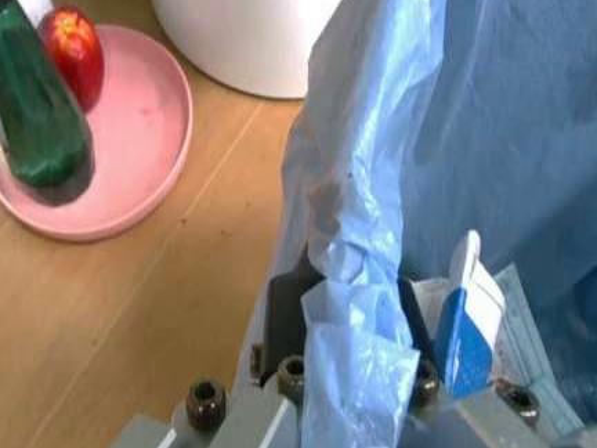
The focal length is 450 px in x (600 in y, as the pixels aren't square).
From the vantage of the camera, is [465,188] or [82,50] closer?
[465,188]

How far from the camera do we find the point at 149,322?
0.415m

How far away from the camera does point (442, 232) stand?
24.0cm

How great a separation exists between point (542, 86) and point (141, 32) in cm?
48.9

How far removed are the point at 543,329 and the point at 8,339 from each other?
427 mm

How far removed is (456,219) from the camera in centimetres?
23.5

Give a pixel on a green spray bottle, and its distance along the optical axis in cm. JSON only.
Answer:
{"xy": [25, 85], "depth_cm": 37.3}

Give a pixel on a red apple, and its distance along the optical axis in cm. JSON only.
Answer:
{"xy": [73, 51], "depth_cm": 44.0}

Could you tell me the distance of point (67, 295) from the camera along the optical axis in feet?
1.362

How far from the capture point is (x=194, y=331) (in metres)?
0.417

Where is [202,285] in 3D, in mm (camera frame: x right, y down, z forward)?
(-94, 46, 436)

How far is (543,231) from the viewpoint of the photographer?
23.3 centimetres

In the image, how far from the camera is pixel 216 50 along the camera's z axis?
507 mm

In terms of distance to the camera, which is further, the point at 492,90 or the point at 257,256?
the point at 257,256

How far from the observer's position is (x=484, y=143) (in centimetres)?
21.1

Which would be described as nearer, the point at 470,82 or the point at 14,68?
the point at 470,82

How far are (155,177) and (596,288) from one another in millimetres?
387

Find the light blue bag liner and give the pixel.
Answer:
(343,386)

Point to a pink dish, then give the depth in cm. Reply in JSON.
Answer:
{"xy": [141, 136], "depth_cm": 48.5}

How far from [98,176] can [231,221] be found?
142mm

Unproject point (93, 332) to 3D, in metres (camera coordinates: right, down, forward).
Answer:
(-0.190, 0.075, 0.404)
